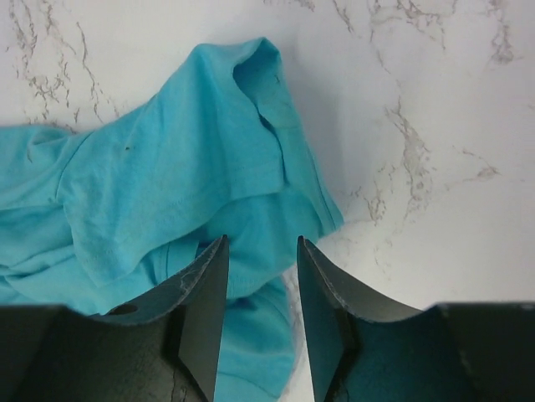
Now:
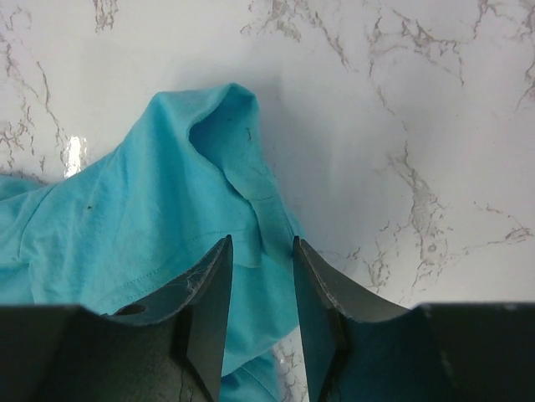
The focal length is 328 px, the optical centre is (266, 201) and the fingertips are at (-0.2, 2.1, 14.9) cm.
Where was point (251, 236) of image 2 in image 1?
[277, 165]
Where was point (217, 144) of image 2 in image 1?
[250, 86]
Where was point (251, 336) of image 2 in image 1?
[272, 257]
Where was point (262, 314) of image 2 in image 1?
[283, 237]
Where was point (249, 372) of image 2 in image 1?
[265, 297]
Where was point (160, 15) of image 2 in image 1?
out of view
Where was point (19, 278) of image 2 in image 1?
[54, 217]
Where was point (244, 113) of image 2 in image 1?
[270, 65]
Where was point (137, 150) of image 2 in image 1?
[175, 96]
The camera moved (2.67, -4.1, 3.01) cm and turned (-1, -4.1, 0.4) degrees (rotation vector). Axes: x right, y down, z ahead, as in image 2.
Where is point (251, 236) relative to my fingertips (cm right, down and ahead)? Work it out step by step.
Match in image 1: (277, 165)
Lens distortion: small
Without the rotation = (277, 165) rotated by (1, 4.1, -0.4) degrees = (300, 159)
Shift in y = 159 - 236 = -77 px
Pixels from centre = 159 - 201 = -42 px
Depth = (focal length * move down - pixels from centre * move ahead) / shift = (328 * (-4.1) - (-42) * 3.01) / (-77) = (-1344.8 - (-126.42)) / (-77) = -1218.38 / (-77) = 15.8 cm
Right of the camera = (x - centre x) * depth / focal length = (251 - 266) * 15.8 / 328 = -0.7 cm
Down from the camera = (y - centre y) * depth / focal length = (236 - 201) * 15.8 / 328 = 1.7 cm
From the fingertips = (right, down, depth) - fingertips = (-0.7, 1.7, 15.8) - (-0.2, 2.1, 14.9) = (-0.5, -0.4, 0.9) cm
Between the fingers? maybe
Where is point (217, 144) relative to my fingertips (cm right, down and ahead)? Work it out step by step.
Match in image 1: (250, 86)
Lens distortion: small
Without the rotation = (250, 86) rotated by (1, 4.1, -0.4) degrees = (273, 80)
Shift in y = 80 - 144 = -64 px
Pixels from centre = 80 - 201 = -121 px
Depth = (focal length * move down - pixels from centre * move ahead) / shift = (328 * (-4.1) - (-121) * 3.01) / (-64) = (-1344.8 - (-364.21)) / (-64) = -980.59 / (-64) = 15.3 cm
Right of the camera = (x - centre x) * depth / focal length = (217 - 266) * 15.3 / 328 = -2.3 cm
Down from the camera = (y - centre y) * depth / focal length = (144 - 201) * 15.3 / 328 = -2.7 cm
From the fingertips = (right, down, depth) - fingertips = (-2.3, -2.7, 15.3) - (-0.2, 2.1, 14.9) = (-2.1, -4.8, 0.4) cm
Between the fingers? no
